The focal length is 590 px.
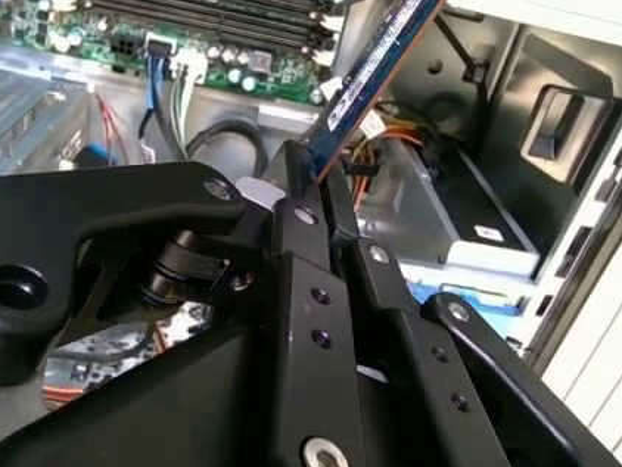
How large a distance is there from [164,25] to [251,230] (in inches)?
10.09

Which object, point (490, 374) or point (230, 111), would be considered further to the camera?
point (230, 111)

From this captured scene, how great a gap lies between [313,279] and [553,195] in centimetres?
20.5

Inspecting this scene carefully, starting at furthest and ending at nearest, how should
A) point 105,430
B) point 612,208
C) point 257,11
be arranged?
1. point 257,11
2. point 612,208
3. point 105,430

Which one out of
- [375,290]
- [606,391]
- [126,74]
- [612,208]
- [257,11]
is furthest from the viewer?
[606,391]

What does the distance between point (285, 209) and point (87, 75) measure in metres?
0.287

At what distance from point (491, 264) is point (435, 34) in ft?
0.542

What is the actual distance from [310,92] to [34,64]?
0.567 feet

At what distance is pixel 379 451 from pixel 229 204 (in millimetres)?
52

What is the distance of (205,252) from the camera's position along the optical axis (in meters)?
0.105

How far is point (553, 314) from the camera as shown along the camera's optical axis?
27.2 centimetres

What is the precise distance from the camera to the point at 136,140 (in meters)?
0.376

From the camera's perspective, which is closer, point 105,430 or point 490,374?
point 105,430

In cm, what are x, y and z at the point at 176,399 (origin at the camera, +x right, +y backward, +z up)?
(-1.6, -7.1, -2.0)

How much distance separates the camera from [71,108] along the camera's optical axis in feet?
1.083

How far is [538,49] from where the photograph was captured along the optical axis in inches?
13.00

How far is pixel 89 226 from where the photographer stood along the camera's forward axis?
0.268 feet

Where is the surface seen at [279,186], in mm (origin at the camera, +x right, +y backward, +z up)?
(-8, -140, 11)

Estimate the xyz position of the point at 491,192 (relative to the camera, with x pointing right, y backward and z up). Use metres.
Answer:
(0.096, -0.314, 0.022)

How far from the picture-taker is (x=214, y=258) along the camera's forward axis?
10.6 centimetres

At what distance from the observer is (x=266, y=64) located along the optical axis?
1.129 feet

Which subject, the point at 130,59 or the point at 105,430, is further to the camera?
the point at 130,59

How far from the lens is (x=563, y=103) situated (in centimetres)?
23.6
